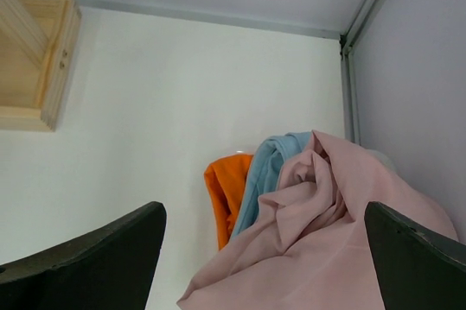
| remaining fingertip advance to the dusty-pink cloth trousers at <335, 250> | 0.034 metres. |
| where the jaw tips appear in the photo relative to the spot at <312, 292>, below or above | Above. |
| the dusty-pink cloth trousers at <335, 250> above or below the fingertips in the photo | Below. |
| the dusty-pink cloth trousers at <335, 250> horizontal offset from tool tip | 0.052 metres to the right. |
